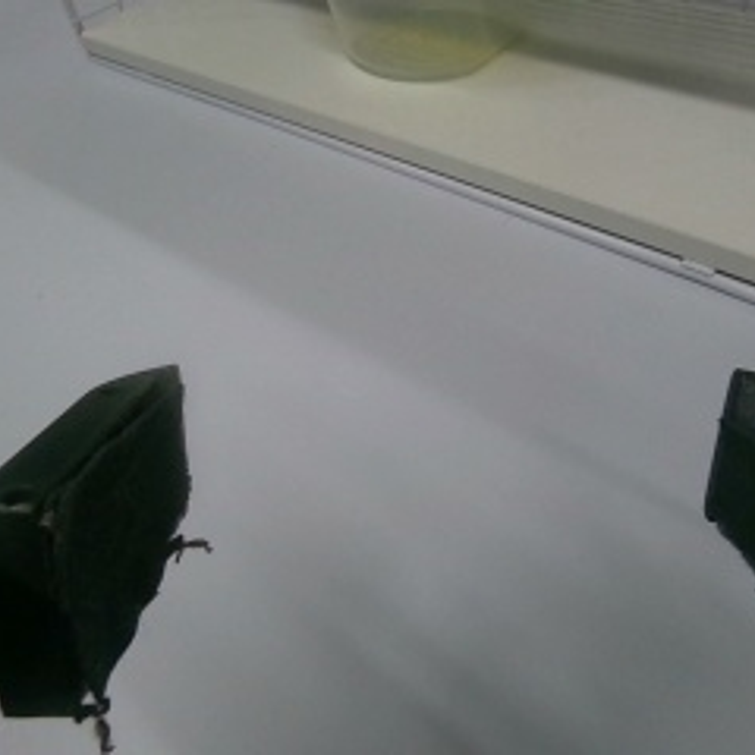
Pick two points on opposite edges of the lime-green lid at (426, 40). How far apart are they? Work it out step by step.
Physical span ≈ 7.0 cm
Opposite edges: (344, 40), (508, 40)
Span in pixels = 508 - 344 = 164 px
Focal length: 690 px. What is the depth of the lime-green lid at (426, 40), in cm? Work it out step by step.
Distance = focal length · physical span / span in pixels = 690 · 7.0 / 164 = 29.5 cm
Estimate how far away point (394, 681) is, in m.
0.15
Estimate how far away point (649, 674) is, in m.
0.14
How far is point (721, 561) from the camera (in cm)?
15.4
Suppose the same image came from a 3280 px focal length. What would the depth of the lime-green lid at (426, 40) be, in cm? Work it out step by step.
Distance = focal length · physical span / span in pixels = 3280 · 7.0 / 164 = 140.0 cm
